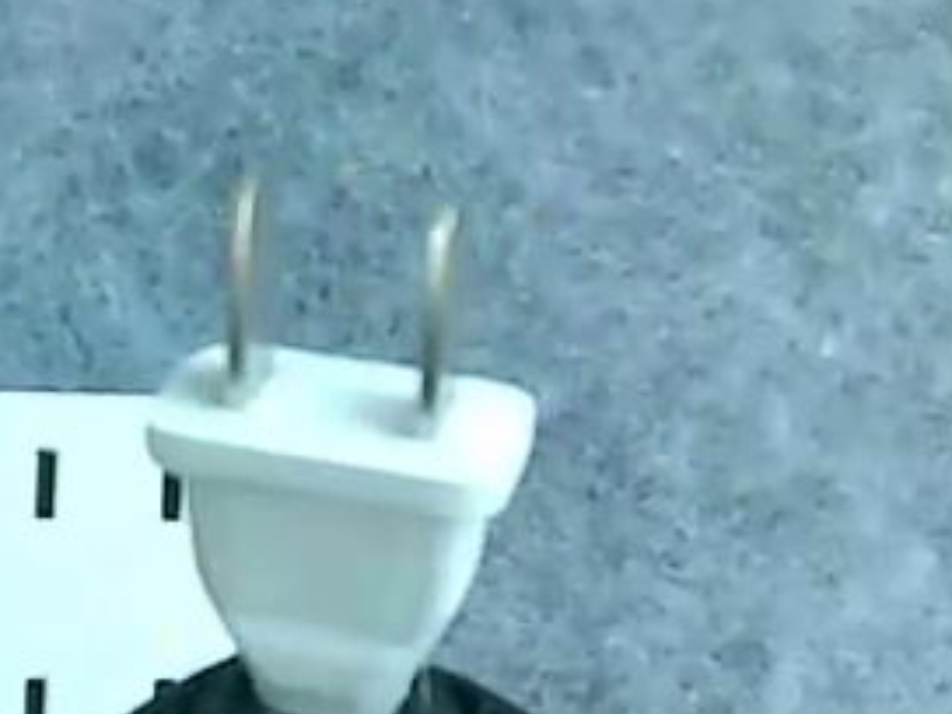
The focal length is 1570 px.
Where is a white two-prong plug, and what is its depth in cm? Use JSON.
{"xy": [348, 484], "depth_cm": 10.2}
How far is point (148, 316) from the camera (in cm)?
17.3
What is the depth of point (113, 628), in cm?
15.0
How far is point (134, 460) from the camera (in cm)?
15.3
